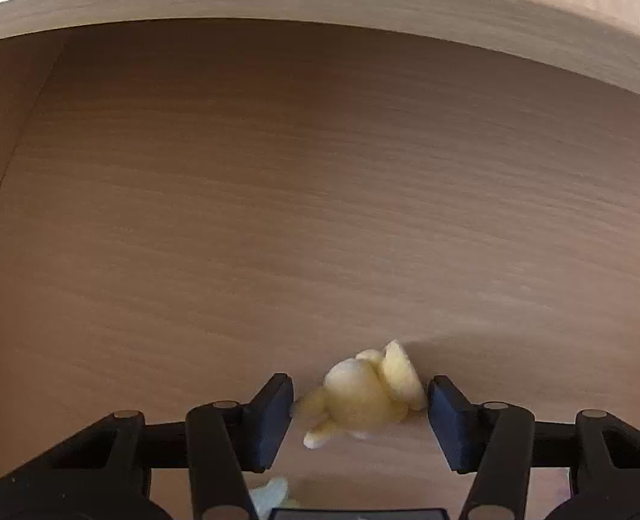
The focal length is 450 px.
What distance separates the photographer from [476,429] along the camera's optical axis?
0.314 ft

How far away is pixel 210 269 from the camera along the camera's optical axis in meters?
0.172

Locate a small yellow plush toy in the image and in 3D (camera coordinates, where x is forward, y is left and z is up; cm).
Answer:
(361, 396), at (13.8, -1.3, -4.3)

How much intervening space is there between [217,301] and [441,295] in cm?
8.5

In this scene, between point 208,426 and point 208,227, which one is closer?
point 208,426

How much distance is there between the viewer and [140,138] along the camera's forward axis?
0.191 metres

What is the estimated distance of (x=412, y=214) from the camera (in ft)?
0.550

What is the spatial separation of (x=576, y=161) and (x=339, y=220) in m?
0.104

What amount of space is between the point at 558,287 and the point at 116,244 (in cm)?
18.1

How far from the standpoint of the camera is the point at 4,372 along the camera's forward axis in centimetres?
17.3

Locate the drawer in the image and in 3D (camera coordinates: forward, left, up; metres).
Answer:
(327,208), at (0.172, -0.003, 0.020)

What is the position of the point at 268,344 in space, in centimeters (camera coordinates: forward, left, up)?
(16.3, 1.9, -3.1)

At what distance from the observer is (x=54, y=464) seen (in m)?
0.066

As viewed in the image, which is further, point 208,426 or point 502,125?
point 502,125

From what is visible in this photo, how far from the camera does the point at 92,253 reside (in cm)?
18.0

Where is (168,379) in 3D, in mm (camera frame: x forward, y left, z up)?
(164, 60, -45)

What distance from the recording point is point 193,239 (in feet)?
0.576

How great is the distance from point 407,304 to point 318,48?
0.401 ft
